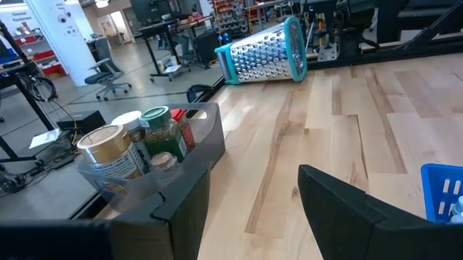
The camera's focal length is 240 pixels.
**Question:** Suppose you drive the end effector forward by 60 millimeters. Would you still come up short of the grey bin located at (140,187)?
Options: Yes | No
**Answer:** Yes

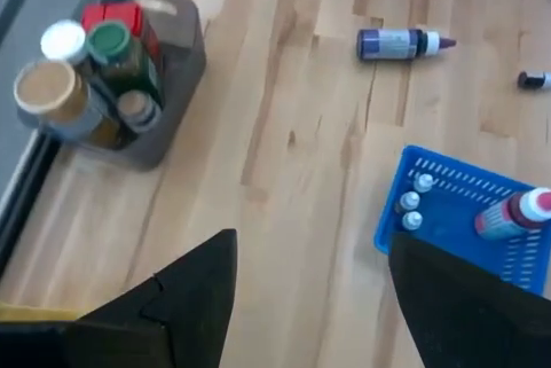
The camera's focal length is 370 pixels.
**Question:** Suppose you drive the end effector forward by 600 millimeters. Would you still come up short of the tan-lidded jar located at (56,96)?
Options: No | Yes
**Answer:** No

